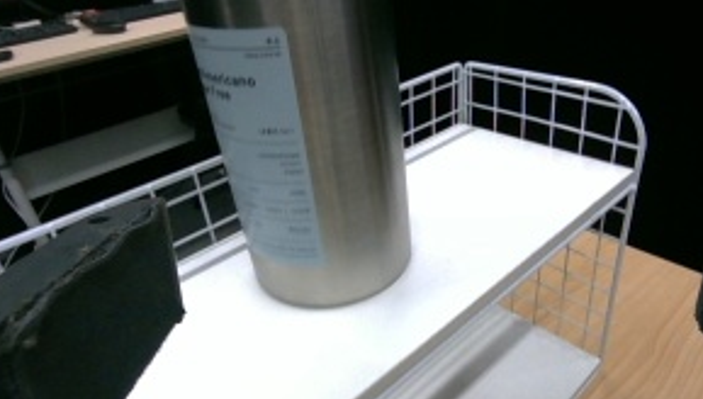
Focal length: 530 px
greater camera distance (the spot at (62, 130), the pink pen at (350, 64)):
not in the image
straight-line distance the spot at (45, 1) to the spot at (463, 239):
1993 mm
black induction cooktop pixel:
not visible
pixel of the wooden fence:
no wooden fence in view
